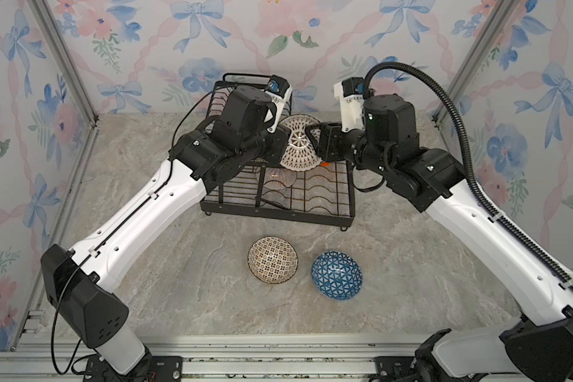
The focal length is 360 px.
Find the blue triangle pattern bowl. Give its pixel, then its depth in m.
(336, 274), 0.883 m
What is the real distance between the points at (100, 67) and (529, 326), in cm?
114.0
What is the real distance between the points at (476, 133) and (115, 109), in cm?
114.7
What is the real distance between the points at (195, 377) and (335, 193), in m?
0.568
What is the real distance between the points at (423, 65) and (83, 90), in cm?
106.1
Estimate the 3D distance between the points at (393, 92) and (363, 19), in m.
0.301
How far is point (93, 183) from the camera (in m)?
1.064
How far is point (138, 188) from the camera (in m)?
1.055
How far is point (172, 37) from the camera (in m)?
1.038
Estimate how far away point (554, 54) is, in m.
0.820
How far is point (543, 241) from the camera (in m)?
0.840
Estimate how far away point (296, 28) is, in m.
1.025
